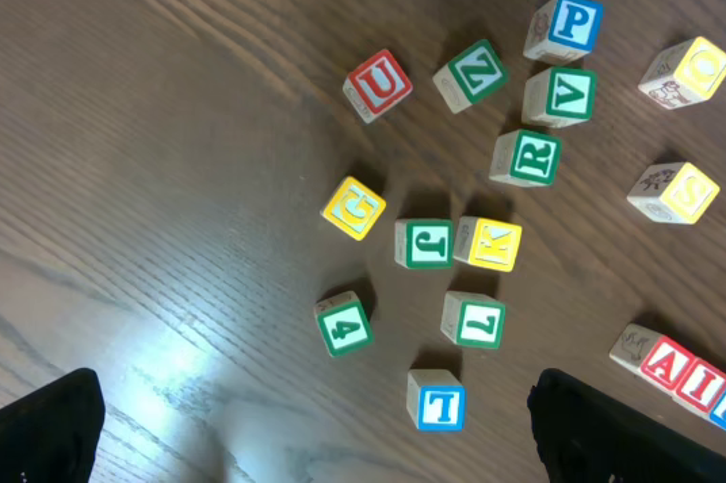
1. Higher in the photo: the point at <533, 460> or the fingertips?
The fingertips.
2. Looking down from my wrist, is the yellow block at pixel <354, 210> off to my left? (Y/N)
N.
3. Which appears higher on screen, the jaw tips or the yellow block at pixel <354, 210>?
The yellow block at pixel <354, 210>.
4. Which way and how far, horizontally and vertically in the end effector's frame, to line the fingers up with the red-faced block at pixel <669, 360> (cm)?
24 to the right; 13 down
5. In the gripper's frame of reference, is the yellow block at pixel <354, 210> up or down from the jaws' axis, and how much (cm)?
3 down
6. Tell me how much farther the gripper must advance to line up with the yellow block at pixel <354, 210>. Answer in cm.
18
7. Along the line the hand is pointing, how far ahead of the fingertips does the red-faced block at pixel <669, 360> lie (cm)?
15
